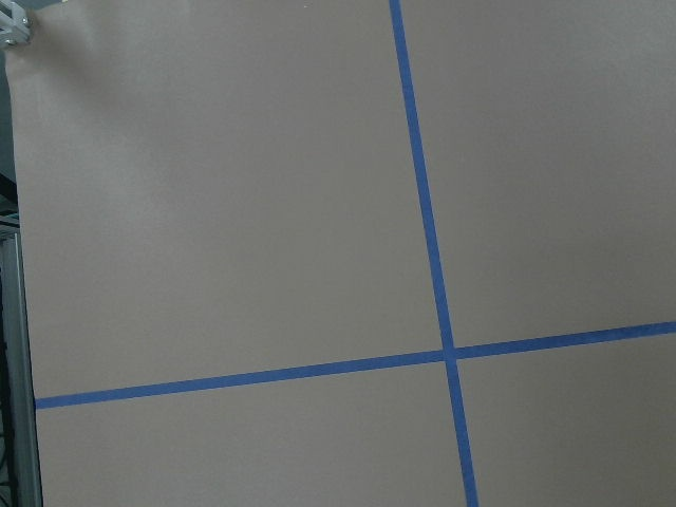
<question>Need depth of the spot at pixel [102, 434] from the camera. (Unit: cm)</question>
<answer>46.4 centimetres</answer>
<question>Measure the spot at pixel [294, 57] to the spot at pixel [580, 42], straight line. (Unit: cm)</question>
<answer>26.1 centimetres</answer>
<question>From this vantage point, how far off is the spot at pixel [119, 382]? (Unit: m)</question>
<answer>0.466 metres</answer>
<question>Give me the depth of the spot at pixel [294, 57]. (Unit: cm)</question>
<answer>47.1 centimetres</answer>
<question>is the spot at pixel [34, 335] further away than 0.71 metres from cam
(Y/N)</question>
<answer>N</answer>
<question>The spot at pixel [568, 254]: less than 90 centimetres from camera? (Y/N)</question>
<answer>Y</answer>
